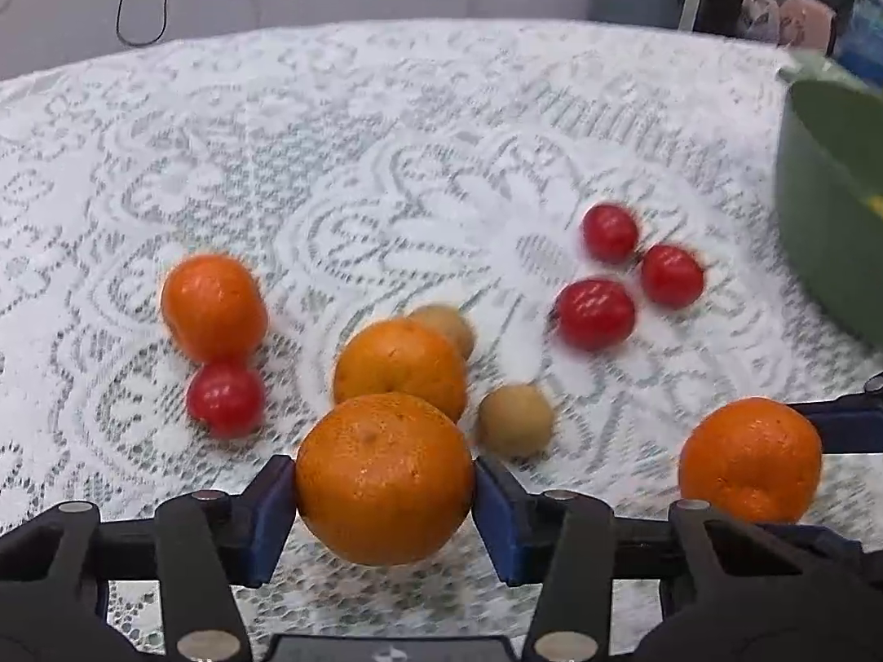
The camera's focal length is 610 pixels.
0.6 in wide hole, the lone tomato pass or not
No
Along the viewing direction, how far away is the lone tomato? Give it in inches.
8.1
